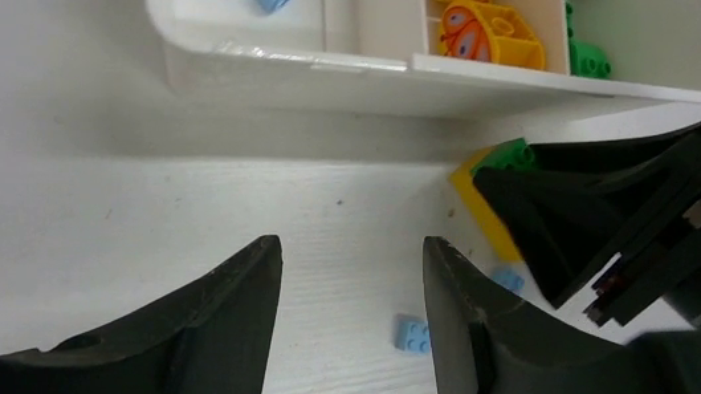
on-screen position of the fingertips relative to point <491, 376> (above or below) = above
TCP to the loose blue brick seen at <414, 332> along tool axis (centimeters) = 3
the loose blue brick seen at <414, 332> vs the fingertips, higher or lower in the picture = lower
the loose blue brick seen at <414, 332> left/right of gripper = right
